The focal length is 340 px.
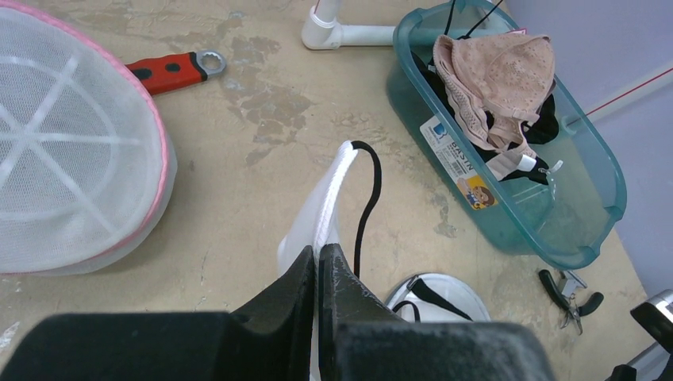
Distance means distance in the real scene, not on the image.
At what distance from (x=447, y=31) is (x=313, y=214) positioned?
41.3 centimetres

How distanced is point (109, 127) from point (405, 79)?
1.050ft

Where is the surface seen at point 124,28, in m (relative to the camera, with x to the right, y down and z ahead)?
(-0.225, -0.172, 0.349)

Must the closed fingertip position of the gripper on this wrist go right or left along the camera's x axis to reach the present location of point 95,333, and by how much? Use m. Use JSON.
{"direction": "left", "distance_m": 0.016}

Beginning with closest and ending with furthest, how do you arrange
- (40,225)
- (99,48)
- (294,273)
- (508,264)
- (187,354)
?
(187,354)
(294,273)
(40,225)
(99,48)
(508,264)

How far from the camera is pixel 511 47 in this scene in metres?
0.45

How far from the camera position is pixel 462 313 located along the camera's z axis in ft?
1.18

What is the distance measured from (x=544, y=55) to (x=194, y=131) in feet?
1.46

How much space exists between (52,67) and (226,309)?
8.51 inches

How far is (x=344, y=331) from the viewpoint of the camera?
1.34 inches

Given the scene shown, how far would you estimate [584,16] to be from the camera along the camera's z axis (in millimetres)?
589

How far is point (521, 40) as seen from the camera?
1.488 ft

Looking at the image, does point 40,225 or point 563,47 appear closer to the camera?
point 40,225

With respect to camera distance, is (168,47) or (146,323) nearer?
(146,323)

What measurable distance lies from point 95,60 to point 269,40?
231 mm

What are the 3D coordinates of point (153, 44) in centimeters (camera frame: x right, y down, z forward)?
(-19.8, -15.7, 35.6)

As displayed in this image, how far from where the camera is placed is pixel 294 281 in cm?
10.3

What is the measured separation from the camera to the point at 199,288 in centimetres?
29.9

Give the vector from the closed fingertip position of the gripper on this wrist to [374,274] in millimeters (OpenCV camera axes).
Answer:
(43, 62, 220)

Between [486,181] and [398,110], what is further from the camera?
[398,110]

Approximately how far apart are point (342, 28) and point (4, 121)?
0.35 metres

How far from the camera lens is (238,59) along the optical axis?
0.39 metres

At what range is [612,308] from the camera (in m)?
0.50

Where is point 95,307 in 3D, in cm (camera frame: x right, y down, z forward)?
(-19.4, 9.0, 26.5)

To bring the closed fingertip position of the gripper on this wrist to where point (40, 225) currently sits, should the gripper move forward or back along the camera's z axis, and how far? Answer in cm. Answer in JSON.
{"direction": "forward", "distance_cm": 4.1}

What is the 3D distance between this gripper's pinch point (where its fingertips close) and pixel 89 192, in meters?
0.16

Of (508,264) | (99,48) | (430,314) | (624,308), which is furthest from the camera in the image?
(624,308)
